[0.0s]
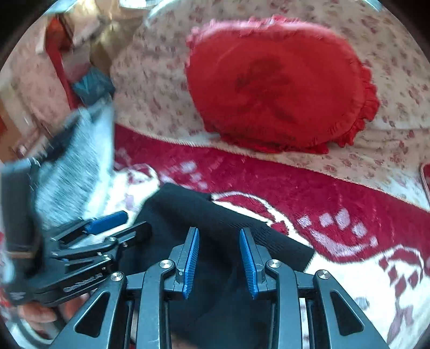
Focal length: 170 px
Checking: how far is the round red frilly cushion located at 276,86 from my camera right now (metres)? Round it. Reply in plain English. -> The round red frilly cushion located at 276,86 sits about 0.23m away.
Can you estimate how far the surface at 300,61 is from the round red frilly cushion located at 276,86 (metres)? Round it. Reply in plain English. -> Approximately 0.07m.
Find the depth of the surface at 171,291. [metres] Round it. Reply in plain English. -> That's 0.06m.
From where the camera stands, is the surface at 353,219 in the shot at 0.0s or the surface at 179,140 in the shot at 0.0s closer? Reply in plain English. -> The surface at 353,219 in the shot at 0.0s is closer.
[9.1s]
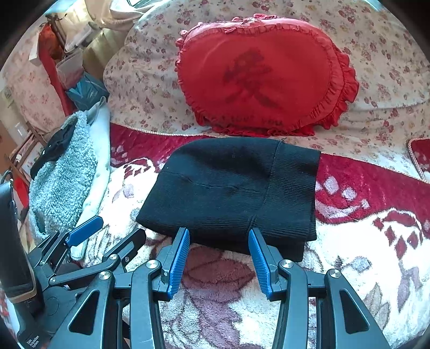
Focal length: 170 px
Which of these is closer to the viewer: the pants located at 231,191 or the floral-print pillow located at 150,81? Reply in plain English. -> The pants.
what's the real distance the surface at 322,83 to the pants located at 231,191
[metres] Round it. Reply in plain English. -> It comes to 0.29m.
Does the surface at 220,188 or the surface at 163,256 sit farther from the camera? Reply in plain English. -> The surface at 220,188 is deeper.
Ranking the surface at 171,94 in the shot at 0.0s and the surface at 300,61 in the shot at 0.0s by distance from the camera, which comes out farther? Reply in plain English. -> The more distant is the surface at 171,94 in the shot at 0.0s.
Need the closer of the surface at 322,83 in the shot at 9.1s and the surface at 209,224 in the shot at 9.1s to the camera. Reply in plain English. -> the surface at 209,224 in the shot at 9.1s
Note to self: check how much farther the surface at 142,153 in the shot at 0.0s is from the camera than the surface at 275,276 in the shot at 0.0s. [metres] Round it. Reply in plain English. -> Approximately 0.35m.
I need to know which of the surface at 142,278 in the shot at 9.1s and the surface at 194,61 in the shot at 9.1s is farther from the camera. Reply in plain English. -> the surface at 194,61 in the shot at 9.1s
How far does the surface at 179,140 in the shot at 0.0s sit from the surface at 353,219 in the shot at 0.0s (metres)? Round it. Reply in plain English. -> Straight line: 0.47m.
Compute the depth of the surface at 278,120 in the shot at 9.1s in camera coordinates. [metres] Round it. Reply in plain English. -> The depth is 0.31m.
